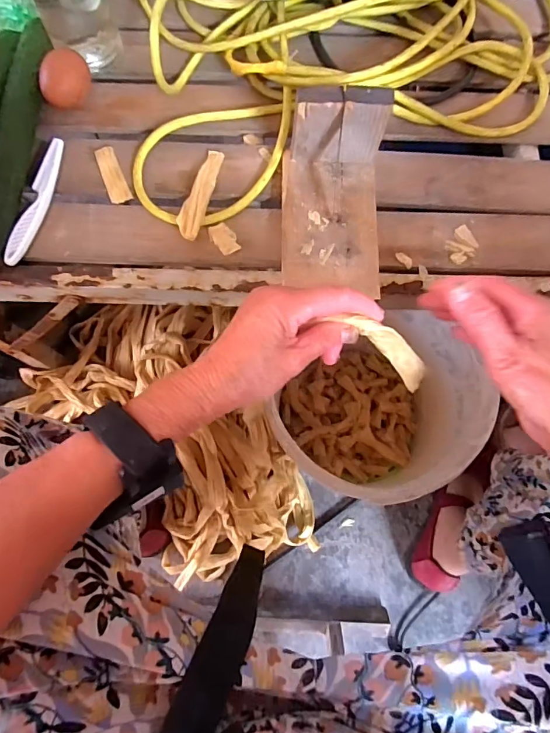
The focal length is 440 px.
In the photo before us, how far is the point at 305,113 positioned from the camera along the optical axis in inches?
13.99

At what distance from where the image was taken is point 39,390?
0.704 meters

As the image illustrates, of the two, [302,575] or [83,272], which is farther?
[302,575]

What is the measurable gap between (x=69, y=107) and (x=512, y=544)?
54.3cm

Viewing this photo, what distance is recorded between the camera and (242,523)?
2.101ft

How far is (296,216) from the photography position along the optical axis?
1.291 feet

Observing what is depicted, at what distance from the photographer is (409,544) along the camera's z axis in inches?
26.58

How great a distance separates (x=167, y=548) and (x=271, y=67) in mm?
631

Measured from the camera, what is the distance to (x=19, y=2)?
438 millimetres

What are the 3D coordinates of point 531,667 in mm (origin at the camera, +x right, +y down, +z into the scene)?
(163, 191, 276)

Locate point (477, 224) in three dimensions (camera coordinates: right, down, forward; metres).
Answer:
(0.194, -0.136, 0.419)

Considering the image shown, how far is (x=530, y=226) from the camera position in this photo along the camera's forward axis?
41.9 centimetres

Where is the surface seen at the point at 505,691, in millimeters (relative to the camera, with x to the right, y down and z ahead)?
(147, 207, 278)

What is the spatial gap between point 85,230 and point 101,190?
4.4 centimetres

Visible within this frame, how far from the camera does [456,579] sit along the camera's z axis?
594 millimetres

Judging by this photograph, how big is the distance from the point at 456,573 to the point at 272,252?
485 mm

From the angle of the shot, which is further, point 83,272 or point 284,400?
point 284,400

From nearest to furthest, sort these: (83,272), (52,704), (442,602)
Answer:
(52,704) → (83,272) → (442,602)

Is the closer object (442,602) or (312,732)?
(312,732)

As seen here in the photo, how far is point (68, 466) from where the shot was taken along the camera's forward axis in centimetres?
24.5

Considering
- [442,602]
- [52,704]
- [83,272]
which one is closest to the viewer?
[52,704]

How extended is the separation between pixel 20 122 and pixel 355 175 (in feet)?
1.051

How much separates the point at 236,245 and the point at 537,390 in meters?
0.276
